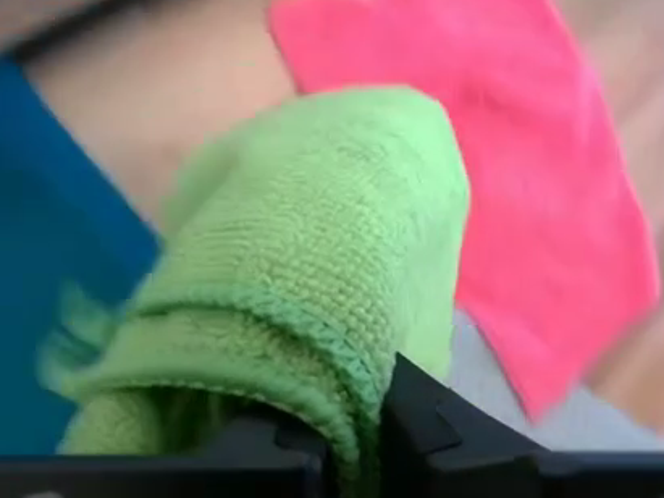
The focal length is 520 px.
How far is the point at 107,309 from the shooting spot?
10.15 inches

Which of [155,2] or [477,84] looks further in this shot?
[477,84]

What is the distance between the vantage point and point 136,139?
287 mm

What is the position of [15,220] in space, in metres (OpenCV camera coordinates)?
(-0.163, -0.015, 0.254)

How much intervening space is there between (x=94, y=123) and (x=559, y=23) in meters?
0.346

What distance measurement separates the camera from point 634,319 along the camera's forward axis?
357 millimetres

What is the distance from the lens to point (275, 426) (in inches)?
2.53

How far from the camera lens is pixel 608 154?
15.16 inches

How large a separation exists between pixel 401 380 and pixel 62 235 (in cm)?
23.6

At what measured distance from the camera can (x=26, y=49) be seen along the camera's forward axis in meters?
0.268

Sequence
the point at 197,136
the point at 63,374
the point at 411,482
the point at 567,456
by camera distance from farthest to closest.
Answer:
the point at 197,136
the point at 63,374
the point at 411,482
the point at 567,456

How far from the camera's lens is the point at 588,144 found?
0.378m

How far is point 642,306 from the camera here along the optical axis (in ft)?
1.185

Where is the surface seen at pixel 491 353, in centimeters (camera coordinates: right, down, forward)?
(9.3, 6.1, 31.5)

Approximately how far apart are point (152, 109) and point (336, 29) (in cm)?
12.7

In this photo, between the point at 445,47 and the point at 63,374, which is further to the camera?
the point at 445,47

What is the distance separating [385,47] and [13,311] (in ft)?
0.866

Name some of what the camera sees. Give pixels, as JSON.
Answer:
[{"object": "rolled green fabric", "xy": [320, 286]}]
